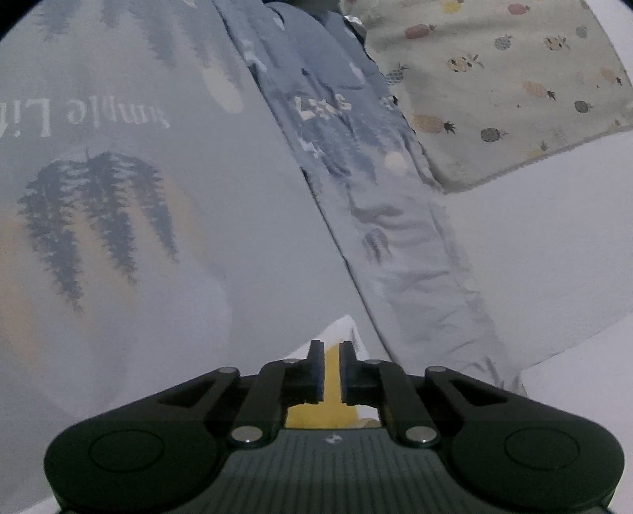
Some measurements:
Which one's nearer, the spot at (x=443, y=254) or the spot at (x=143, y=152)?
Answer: spot at (x=143, y=152)
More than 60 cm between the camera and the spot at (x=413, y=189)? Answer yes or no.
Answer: Yes
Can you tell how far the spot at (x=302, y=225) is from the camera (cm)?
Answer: 40.6
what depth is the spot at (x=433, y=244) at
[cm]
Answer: 84.5
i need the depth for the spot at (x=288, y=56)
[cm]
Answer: 60.9
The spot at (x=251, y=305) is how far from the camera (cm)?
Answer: 24.1
